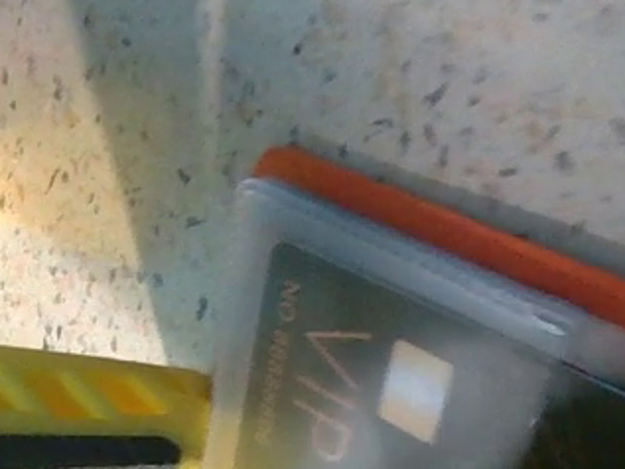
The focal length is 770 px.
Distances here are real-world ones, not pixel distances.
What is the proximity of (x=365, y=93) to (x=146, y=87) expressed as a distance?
4.8cm

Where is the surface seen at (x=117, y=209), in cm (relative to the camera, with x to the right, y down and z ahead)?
(-3.5, -0.4, 14.7)

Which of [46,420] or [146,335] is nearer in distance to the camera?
[46,420]

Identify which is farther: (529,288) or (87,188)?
(87,188)

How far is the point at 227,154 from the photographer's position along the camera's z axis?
125 mm

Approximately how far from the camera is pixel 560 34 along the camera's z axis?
3.37 inches

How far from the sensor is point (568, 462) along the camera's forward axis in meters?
0.08

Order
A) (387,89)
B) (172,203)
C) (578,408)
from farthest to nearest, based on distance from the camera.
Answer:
1. (172,203)
2. (387,89)
3. (578,408)

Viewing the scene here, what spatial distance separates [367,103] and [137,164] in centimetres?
5.3

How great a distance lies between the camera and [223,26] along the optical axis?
0.406ft

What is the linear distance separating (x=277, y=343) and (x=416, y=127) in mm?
36

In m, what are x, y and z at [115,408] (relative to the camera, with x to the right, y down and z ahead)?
(-0.025, 0.022, 0.102)

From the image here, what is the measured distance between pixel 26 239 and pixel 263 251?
7.8 cm

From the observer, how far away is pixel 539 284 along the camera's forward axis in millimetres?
87

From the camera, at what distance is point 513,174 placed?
0.09 meters

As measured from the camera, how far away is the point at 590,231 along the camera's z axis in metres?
0.08

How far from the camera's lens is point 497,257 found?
0.09 metres

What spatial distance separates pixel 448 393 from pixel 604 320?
0.072ft

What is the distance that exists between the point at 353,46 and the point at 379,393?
0.05 m

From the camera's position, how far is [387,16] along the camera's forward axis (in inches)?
4.02

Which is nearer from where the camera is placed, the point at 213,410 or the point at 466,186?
the point at 466,186

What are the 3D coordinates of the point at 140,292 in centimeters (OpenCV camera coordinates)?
(-3.0, 1.1, 14.4)

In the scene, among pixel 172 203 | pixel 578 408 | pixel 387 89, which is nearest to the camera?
pixel 578 408
